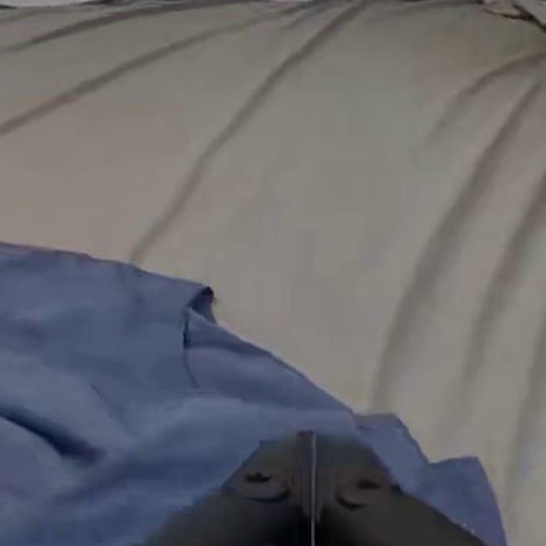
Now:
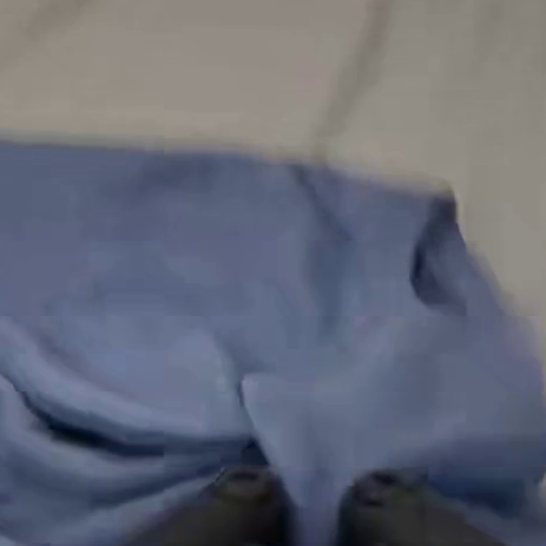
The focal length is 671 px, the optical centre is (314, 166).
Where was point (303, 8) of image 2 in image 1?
[141, 168]
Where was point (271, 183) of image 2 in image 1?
[100, 273]
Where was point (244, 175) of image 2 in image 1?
[84, 267]
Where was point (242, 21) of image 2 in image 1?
[96, 173]
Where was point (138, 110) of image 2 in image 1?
[16, 223]
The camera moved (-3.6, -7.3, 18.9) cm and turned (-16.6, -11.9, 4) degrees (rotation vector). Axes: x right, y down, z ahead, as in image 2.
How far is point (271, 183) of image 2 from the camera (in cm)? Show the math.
In image 1: (100, 273)
Lens distortion: too large to triangulate
Estimated depth ≈ 36.5 cm
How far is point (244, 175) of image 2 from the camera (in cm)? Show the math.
In image 1: (84, 267)
Lens distortion: too large to triangulate
Estimated depth ≈ 37.5 cm
